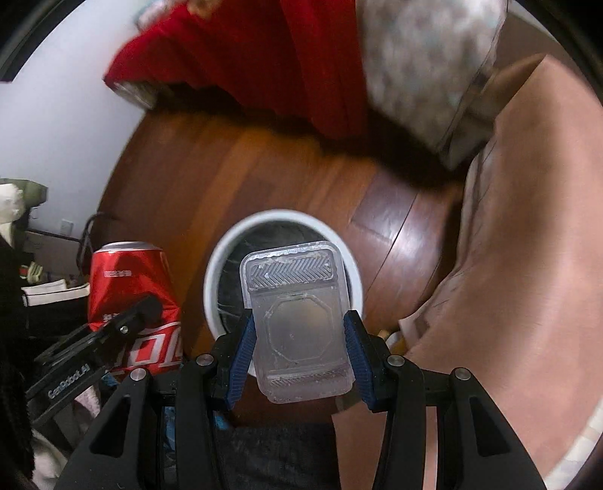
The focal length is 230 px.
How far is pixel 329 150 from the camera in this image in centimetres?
59.7

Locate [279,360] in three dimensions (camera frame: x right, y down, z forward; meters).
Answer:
(-0.011, 0.058, 0.120)

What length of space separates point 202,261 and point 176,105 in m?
0.94

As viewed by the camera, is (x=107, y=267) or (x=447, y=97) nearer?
(x=107, y=267)

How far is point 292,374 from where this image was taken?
0.12m

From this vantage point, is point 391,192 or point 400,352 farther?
point 391,192

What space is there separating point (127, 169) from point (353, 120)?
1.27 metres

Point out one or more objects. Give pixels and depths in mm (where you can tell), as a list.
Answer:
- clear tray [297,324]
- floor [226,170]: 712 mm
- blanket [245,57]
- bin [215,271]: 350 mm
- can [128,294]: 135 mm

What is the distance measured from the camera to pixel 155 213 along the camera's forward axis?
82.1 cm

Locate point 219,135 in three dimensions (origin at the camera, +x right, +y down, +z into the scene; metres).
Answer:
(-0.302, -0.455, 0.755)

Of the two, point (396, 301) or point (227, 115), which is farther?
point (227, 115)

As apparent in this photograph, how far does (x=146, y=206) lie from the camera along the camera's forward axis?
855mm

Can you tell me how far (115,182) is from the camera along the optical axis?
1004 mm

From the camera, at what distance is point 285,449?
0.22 meters

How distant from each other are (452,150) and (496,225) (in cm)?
31.9

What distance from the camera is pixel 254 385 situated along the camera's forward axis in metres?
0.58

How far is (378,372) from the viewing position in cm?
7.4

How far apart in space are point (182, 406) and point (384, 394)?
65mm
